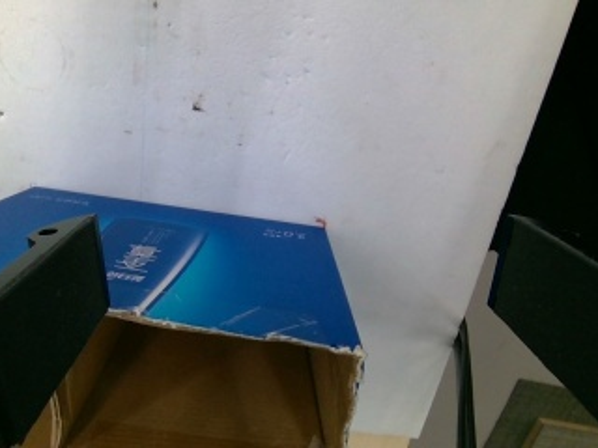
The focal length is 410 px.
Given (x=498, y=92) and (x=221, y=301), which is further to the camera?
(x=498, y=92)

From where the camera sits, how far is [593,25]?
0.35 m

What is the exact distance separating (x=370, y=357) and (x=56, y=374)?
0.35 m

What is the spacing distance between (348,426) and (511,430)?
1323 mm

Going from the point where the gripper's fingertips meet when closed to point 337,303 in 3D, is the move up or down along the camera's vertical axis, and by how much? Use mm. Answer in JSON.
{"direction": "down", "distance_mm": 36}

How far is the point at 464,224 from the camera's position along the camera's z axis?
352 millimetres

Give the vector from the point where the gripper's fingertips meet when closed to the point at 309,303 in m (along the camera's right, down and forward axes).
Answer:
(0.006, 0.035, 0.105)

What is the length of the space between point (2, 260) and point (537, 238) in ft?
0.76

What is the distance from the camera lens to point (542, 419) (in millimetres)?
1252

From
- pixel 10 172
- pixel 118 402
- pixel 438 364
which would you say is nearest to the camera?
pixel 118 402

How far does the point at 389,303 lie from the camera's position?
373mm

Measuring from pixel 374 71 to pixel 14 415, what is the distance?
301 mm

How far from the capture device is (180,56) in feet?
0.95

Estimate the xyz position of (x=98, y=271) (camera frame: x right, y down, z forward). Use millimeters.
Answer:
(-47, 11, 91)

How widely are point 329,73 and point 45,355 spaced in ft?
0.91

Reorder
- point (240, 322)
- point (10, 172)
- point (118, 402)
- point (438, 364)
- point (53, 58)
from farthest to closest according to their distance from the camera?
point (438, 364) → point (10, 172) → point (53, 58) → point (118, 402) → point (240, 322)

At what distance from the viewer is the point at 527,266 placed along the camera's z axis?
9.2 cm

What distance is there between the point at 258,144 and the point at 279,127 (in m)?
0.02

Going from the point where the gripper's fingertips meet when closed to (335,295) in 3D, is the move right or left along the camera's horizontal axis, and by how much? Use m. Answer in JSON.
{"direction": "right", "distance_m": 0.021}

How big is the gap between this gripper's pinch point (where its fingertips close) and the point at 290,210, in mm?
224

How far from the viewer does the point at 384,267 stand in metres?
0.36

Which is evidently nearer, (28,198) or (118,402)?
(118,402)

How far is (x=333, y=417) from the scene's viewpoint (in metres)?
0.23

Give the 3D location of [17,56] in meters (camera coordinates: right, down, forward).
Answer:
(-0.209, -0.125, 0.282)

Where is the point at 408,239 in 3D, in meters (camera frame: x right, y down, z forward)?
(0.091, 0.013, 0.353)

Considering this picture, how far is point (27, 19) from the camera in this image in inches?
10.81

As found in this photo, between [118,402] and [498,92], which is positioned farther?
[498,92]
